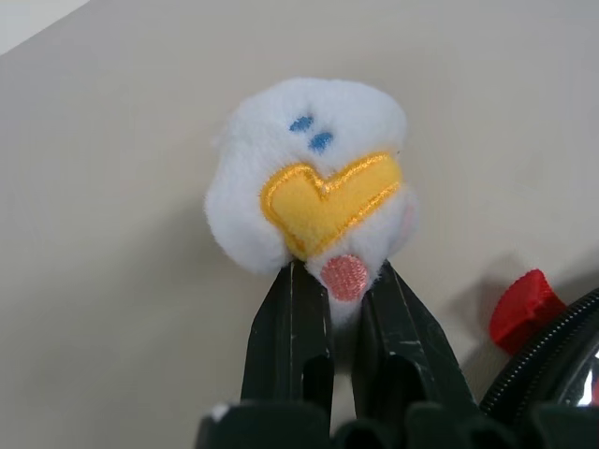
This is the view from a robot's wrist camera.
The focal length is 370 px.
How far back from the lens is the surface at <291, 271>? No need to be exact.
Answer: 3 in from the camera.
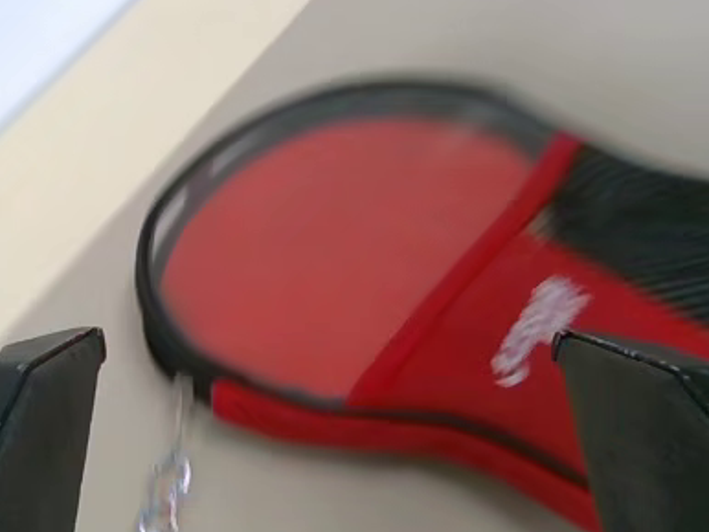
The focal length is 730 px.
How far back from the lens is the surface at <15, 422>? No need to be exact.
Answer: 3 in from the camera.
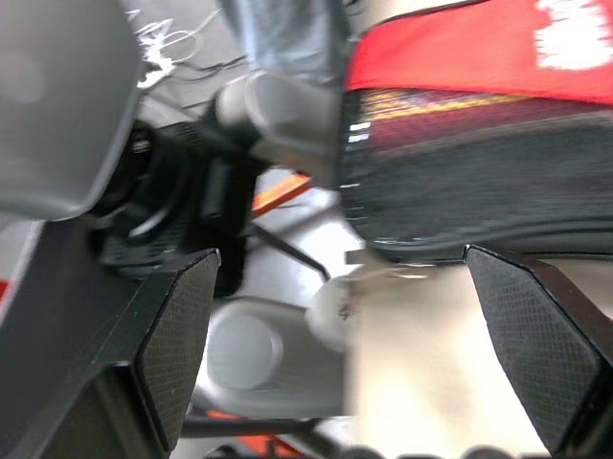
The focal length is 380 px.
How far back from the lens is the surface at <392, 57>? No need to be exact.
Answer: 6 in from the camera.
